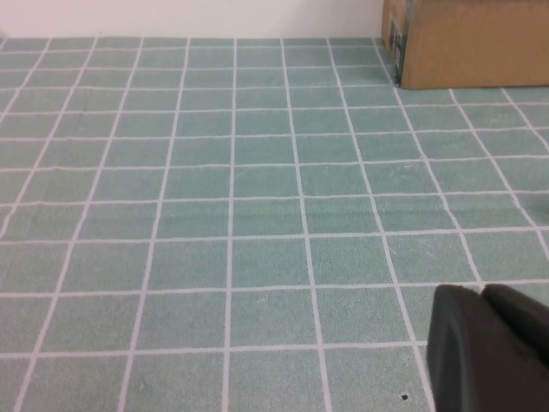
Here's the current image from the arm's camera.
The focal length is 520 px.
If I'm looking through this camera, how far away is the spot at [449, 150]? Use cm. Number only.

41.0

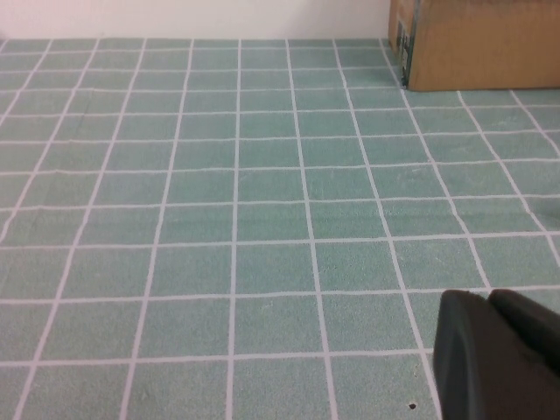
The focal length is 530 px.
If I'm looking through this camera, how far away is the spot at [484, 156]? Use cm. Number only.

40.1

